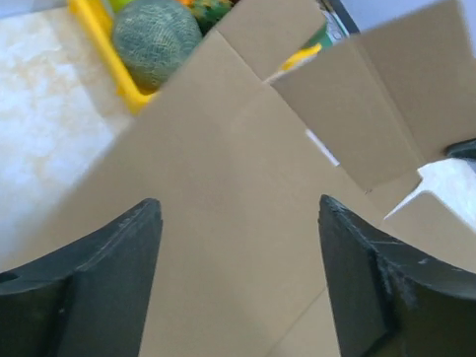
Query: Nudging the melon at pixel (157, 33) sideways with fingers on its right side in the camera's view: toward the gripper or away from the gripper?
A: away from the gripper
B: toward the gripper
Result: A: away from the gripper
Query: Judged from the camera's view, is the sentence 'the melon is not on the gripper's right' false or true?
A: true
B: false
Result: A: true
